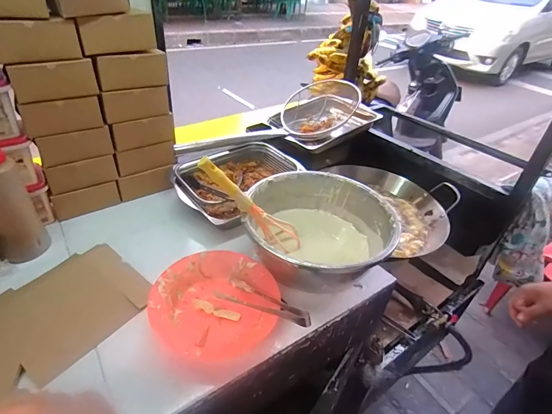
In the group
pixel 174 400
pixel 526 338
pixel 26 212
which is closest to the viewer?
pixel 174 400

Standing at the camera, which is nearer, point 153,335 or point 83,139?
point 153,335

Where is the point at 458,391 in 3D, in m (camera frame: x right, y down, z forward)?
(0.807, 0.825, 1.547)

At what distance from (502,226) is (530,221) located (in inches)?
2.56

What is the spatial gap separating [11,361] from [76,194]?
15.05 inches

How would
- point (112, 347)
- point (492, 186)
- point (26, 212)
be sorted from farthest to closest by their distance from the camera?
point (492, 186) → point (26, 212) → point (112, 347)

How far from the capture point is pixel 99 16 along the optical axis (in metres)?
0.58

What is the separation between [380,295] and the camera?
664 mm

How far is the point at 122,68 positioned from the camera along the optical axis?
0.79 m

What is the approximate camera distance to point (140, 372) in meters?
0.46

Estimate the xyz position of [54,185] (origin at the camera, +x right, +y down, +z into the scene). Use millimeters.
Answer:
(-494, -47, 700)

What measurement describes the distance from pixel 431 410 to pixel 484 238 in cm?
85.5

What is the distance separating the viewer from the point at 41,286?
54.9cm

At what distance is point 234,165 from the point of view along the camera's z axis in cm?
93.8

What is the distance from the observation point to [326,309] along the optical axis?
60.2cm

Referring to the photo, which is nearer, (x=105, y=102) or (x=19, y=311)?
(x=19, y=311)

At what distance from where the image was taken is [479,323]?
6.222 feet

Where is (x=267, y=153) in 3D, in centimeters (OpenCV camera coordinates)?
(-2.7, -15.1, 94.1)

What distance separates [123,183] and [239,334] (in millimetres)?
481

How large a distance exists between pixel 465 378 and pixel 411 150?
119.0 cm

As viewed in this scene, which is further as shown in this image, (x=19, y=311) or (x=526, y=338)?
(x=526, y=338)

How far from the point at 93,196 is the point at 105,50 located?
32.8cm

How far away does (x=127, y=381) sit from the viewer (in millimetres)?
454
